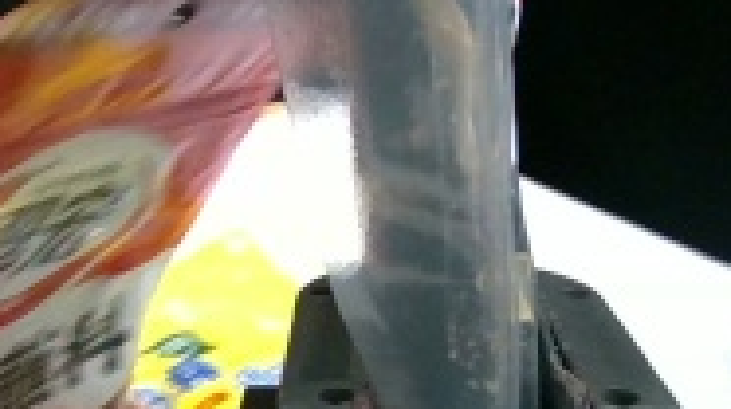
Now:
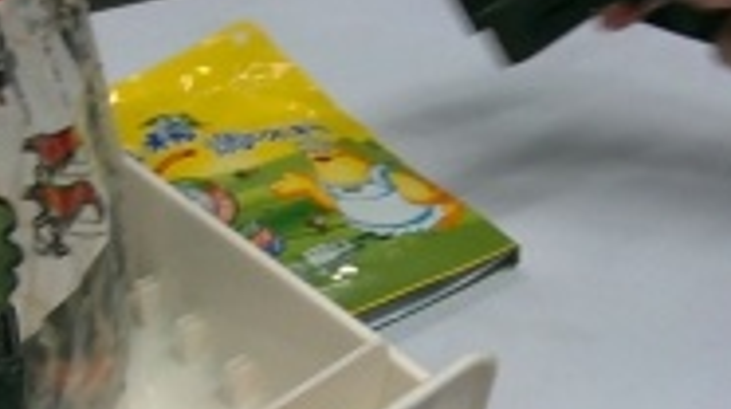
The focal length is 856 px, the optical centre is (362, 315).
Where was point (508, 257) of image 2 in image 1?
out of view
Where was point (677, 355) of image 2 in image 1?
out of view
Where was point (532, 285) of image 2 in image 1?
out of view
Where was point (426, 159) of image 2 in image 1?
hidden
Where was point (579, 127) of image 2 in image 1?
hidden
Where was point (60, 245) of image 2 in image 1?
out of view
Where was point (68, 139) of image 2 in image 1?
out of view
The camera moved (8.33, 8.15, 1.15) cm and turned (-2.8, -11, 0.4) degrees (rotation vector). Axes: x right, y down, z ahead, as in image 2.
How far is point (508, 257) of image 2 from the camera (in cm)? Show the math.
Match in image 1: out of view, so can't triangulate
Depth by eye ≈ 32.4 cm
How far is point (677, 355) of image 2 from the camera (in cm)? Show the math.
Match in image 1: out of view, so can't triangulate
Depth by eye ≈ 30.0 cm
